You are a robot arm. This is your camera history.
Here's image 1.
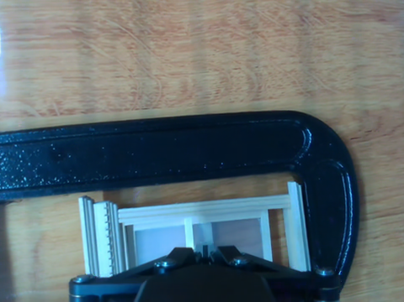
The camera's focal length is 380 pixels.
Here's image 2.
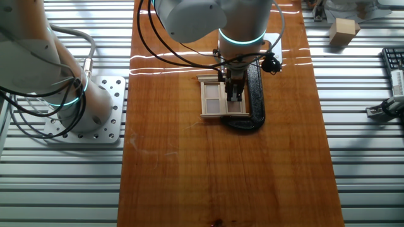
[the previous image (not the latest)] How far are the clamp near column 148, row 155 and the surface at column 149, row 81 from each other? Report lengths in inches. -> 2.2 inches
